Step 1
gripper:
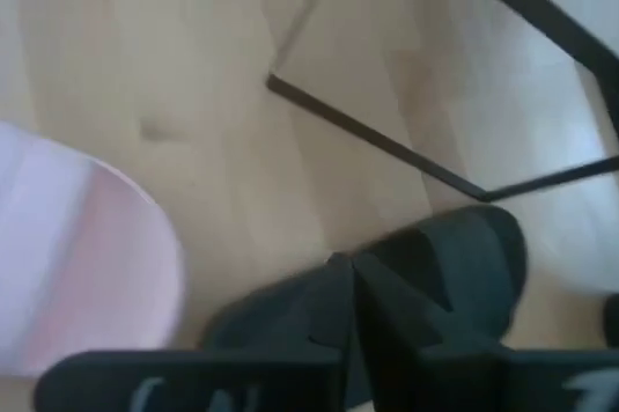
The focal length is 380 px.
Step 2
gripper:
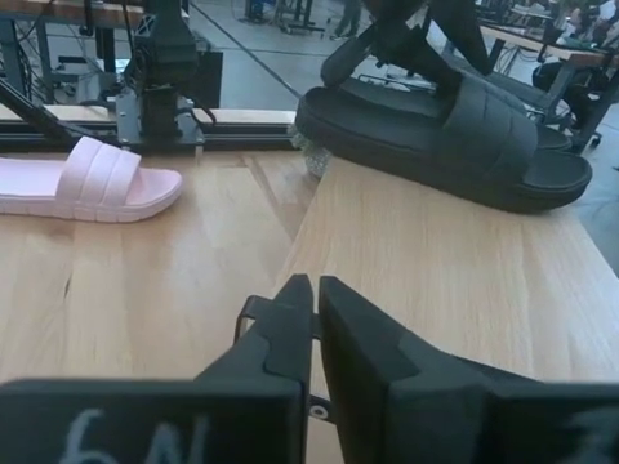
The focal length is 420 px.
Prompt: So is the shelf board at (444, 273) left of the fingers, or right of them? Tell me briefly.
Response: Right, that's it.

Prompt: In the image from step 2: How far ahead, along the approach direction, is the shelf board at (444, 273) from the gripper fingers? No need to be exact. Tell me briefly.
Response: Close to 123 millimetres.

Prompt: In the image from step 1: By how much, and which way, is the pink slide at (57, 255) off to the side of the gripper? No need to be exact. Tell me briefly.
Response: 114 millimetres to the left to line up with the pink slide at (57, 255).

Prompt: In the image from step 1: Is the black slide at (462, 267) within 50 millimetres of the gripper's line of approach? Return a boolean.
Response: false

